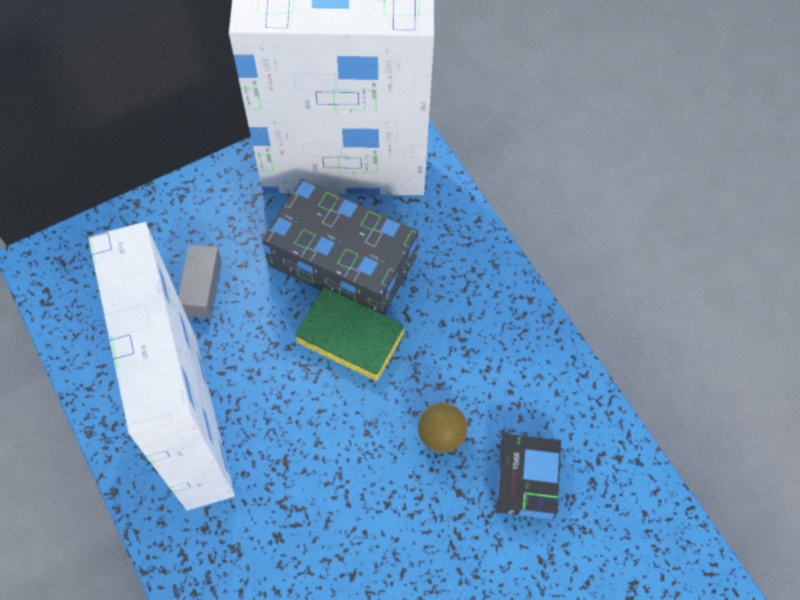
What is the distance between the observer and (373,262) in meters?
1.18

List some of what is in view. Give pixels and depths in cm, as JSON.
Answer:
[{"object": "ball", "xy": [442, 427], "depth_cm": 111.0}]

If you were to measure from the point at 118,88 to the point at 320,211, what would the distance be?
40.6 cm

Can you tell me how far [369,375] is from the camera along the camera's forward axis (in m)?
1.19

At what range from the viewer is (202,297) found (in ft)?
3.94

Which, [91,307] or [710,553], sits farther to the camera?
[91,307]

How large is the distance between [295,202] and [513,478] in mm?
416

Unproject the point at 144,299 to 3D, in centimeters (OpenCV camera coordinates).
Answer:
(-23.4, 0.0, 92.3)

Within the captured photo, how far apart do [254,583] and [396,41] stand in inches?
23.43

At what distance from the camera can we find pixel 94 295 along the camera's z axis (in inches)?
48.64

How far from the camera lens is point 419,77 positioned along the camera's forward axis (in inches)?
42.63

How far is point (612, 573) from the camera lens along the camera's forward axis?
1099 mm

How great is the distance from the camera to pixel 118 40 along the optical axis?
1334 mm

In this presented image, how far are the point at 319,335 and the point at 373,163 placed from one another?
0.733 feet

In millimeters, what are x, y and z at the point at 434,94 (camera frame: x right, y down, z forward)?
(78, -463, 2268)

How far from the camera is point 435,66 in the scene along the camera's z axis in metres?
2.30

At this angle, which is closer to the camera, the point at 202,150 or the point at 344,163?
the point at 344,163

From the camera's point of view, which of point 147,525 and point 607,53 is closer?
point 147,525
